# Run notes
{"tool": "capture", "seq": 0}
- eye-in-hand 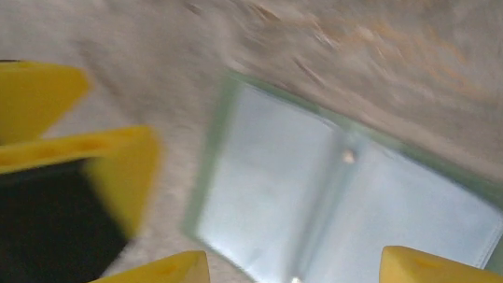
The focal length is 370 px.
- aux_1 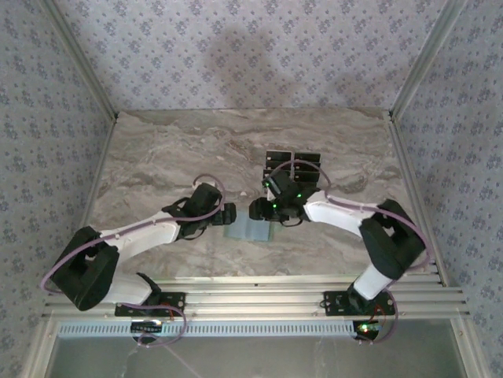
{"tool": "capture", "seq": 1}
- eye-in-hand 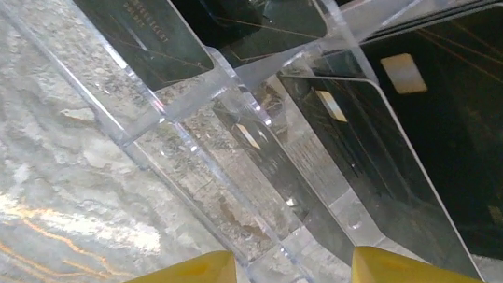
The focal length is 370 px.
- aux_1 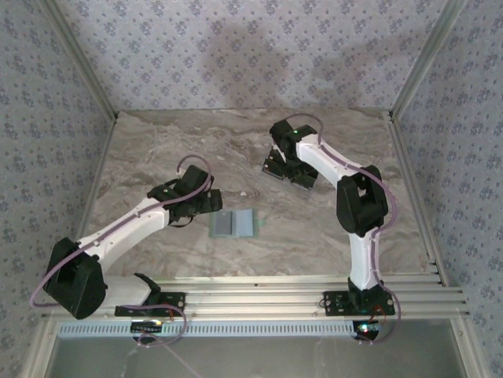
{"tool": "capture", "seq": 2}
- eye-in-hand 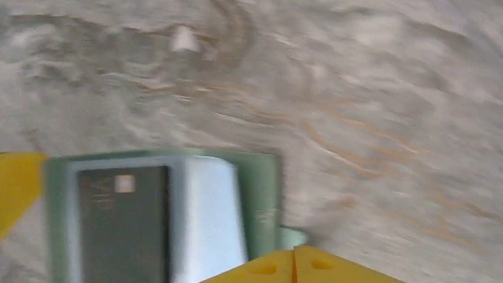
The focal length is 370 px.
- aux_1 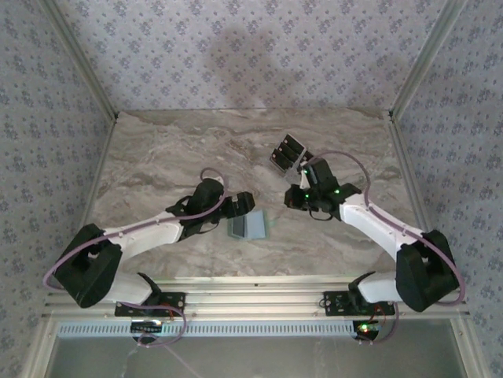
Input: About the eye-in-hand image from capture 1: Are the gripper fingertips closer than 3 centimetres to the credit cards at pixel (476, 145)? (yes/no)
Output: no
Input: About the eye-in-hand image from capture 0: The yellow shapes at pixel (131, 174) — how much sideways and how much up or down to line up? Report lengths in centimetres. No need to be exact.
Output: 6 centimetres to the left and 0 centimetres up should do it.
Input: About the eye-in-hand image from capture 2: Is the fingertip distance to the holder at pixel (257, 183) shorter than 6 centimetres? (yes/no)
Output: no
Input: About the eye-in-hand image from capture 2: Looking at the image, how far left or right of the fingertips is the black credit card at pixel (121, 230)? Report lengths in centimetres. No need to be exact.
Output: Looks like 11 centimetres to the left.
